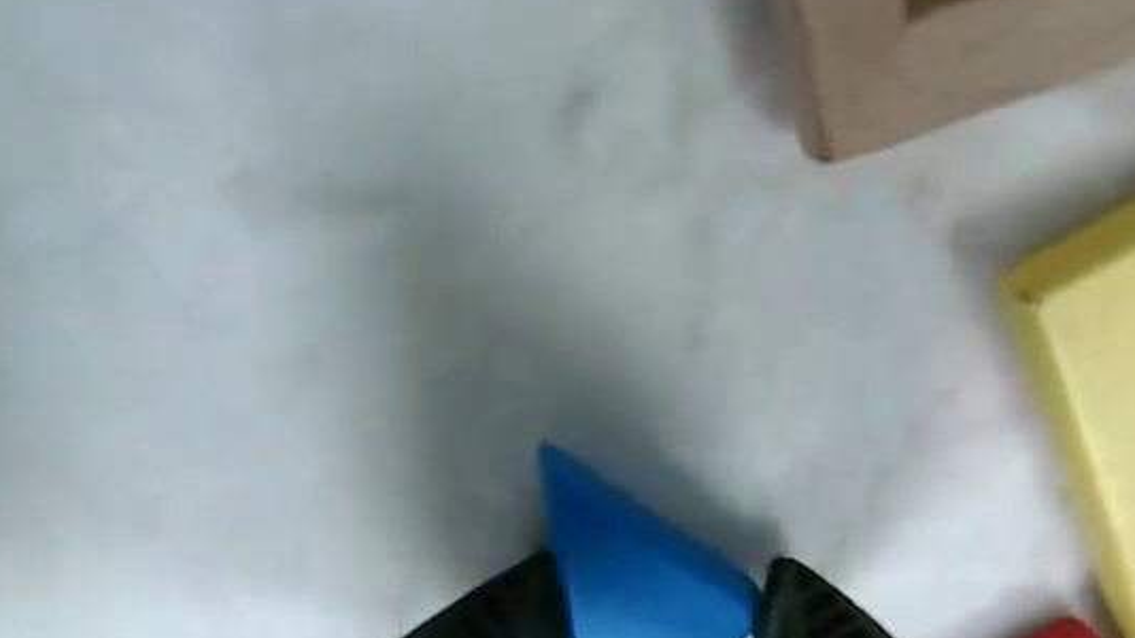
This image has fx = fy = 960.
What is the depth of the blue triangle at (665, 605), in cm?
11.4
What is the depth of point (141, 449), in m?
0.102
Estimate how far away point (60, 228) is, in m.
0.091
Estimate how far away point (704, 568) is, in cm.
11.0
